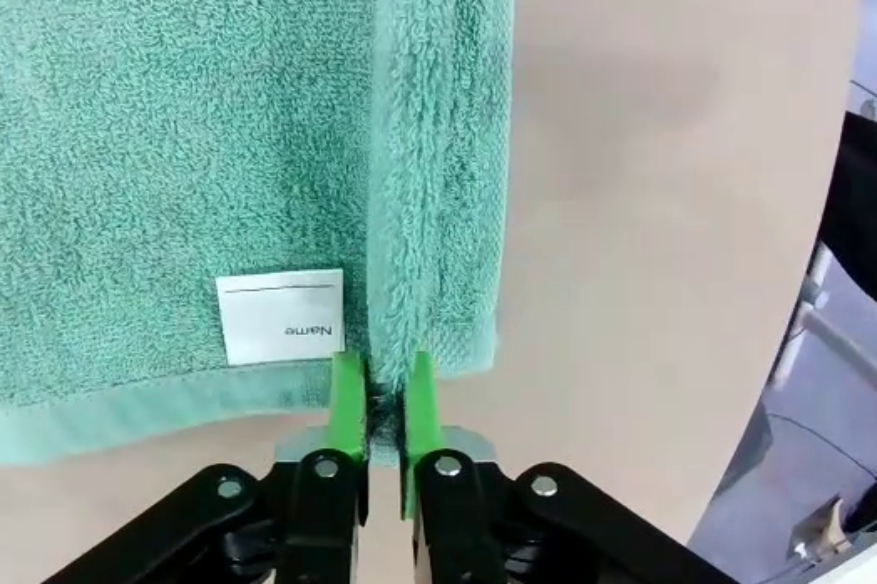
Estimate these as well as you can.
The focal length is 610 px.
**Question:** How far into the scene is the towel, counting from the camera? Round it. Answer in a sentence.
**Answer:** The camera is separated from the towel by 5 inches.

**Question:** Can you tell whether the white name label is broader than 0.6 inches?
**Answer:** yes

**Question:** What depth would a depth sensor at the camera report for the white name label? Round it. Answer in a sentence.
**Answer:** Seen from the camera, the white name label lies at a depth of 6 inches.

